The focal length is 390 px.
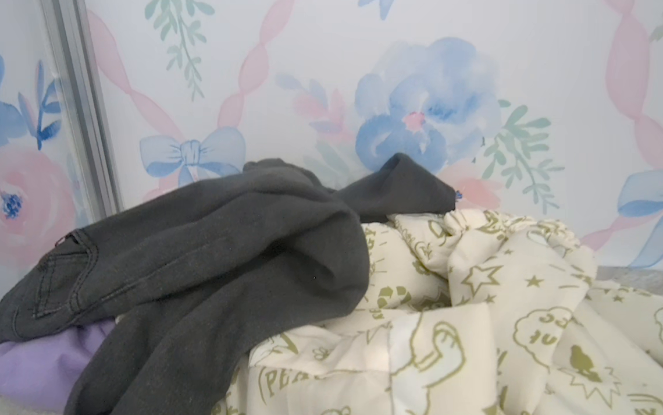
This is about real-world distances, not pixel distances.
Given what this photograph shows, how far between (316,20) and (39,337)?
38.7 centimetres

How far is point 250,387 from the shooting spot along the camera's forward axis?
0.186m

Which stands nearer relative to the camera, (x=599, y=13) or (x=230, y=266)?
(x=230, y=266)

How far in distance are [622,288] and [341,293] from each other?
0.771ft

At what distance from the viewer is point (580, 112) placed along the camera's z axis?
1.573 ft

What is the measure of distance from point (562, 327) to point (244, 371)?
6.99 inches

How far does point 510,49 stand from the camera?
1.509 feet

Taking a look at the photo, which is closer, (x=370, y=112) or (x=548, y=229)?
(x=548, y=229)

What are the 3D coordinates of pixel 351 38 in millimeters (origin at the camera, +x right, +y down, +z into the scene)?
(15, -163, 453)

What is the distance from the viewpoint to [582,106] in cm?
47.8

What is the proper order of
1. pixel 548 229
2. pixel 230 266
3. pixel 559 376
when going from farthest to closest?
pixel 548 229, pixel 559 376, pixel 230 266

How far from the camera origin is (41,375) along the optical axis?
0.218m

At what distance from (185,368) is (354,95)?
35.7cm

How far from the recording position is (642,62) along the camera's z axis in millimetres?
465

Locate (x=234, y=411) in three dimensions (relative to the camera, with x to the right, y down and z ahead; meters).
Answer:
(-0.051, 0.101, 0.190)

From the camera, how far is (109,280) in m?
0.228

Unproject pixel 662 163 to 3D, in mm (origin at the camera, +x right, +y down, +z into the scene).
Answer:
(340, -37, 497)

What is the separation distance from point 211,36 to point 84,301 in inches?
12.68

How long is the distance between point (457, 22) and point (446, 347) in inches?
14.99

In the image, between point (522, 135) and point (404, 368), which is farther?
point (522, 135)

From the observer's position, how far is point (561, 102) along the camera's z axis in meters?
0.477

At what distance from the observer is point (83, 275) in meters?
0.248

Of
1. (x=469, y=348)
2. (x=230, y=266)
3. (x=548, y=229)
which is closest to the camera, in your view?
(x=469, y=348)
